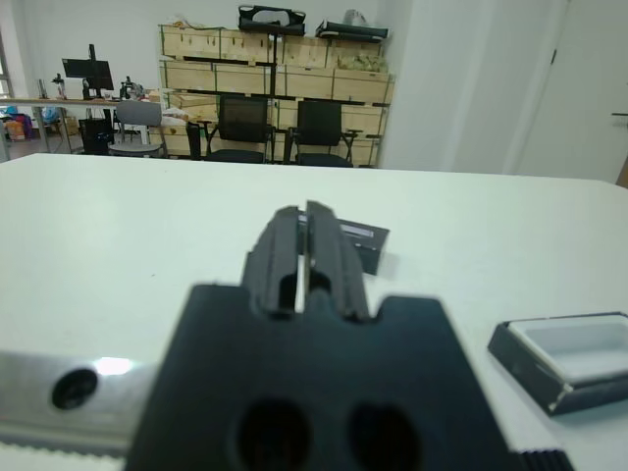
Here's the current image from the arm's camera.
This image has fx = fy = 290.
### point (x=128, y=336) further from lens than point (x=562, y=93)
Answer yes or no.
No.

### Estimate, in the real 3D scene, the distance from point (x=454, y=301) to point (x=29, y=196).
Roughly 0.544 m.

### Which would the camera see as farther away: point (x=537, y=30) or point (x=29, y=196)?
Point (x=537, y=30) is further away.

### Does point (x=453, y=38) lie farther from the camera than point (x=96, y=268)? Answer yes or no.
Yes.

### In this picture, how far from the camera is point (x=454, y=301)?
0.232 m or so.

### How far apart are point (x=453, y=38) and point (x=128, y=336) in real space, point to point?
I get 3.054 m.

